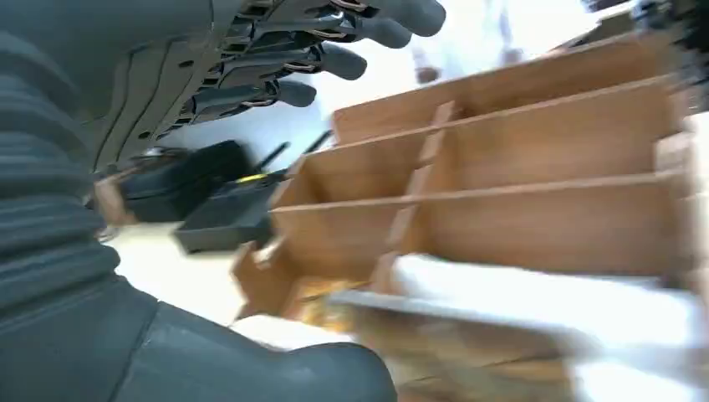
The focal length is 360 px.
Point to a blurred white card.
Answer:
(535,293)

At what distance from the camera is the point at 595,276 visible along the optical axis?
0.475ft

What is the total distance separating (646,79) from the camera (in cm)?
15.0

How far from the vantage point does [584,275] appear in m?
0.147

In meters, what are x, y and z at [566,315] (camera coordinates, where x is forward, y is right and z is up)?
(0.119, 0.070, -0.037)

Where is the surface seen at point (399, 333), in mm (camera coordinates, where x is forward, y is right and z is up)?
(87, 11, -31)

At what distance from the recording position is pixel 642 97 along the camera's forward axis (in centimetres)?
14.9

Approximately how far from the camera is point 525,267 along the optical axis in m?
0.158

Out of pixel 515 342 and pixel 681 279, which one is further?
pixel 681 279

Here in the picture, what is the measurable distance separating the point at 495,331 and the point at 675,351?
0.071 metres

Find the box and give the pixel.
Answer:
(535, 168)

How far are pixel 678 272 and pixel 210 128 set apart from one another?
89.0 cm

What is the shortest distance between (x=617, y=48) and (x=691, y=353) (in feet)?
0.439

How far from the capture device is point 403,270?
0.156 m

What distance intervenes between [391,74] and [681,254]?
44.1 cm

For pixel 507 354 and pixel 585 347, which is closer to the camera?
pixel 507 354

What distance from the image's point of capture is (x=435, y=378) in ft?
0.316

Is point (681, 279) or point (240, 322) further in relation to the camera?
point (240, 322)

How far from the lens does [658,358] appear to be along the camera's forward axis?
0.102 m
